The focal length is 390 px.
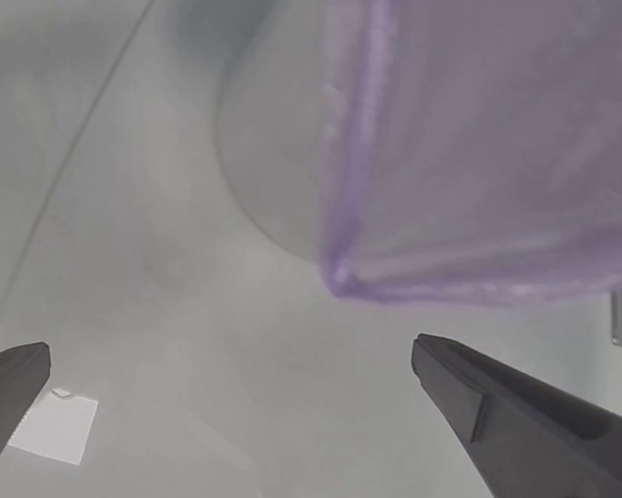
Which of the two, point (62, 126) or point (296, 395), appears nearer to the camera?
point (62, 126)

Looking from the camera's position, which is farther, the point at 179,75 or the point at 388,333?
the point at 388,333

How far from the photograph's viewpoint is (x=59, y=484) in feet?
0.55

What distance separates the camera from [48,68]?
0.18 metres

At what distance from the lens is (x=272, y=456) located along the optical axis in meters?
0.24

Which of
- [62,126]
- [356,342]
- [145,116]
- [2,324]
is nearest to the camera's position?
[2,324]

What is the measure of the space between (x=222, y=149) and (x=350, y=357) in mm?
169

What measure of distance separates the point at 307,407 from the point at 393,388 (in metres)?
0.08

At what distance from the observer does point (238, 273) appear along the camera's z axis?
0.796ft

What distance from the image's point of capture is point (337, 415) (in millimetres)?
268

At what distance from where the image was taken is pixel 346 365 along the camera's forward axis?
279 millimetres

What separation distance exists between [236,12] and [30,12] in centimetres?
16.4

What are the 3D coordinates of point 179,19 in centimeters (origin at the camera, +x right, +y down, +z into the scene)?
(-9.3, -16.7, 24.2)

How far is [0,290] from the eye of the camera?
0.16 meters

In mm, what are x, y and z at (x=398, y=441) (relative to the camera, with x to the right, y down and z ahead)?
(69, 145, 294)

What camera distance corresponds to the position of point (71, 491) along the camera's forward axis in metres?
0.17

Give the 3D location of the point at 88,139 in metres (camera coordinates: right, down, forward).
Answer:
(-0.128, -0.060, 0.195)

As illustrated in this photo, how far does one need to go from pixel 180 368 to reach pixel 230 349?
0.105 ft

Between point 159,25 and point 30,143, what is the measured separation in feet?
0.42

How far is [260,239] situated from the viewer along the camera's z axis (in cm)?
25.5

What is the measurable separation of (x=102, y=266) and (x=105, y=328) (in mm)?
34

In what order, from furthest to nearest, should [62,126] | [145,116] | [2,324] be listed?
[145,116] → [62,126] → [2,324]

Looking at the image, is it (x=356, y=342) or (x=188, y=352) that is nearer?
(x=188, y=352)
